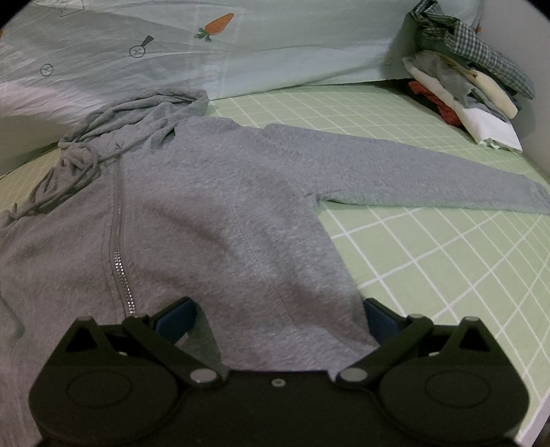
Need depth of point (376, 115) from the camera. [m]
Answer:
0.400 m.
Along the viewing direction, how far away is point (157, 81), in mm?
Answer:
351 mm.
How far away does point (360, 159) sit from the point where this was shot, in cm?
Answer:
28.0 cm.
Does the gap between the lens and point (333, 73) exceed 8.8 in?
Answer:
Yep.
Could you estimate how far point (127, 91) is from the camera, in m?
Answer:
0.338 m.
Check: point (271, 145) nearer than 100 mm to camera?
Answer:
Nope.
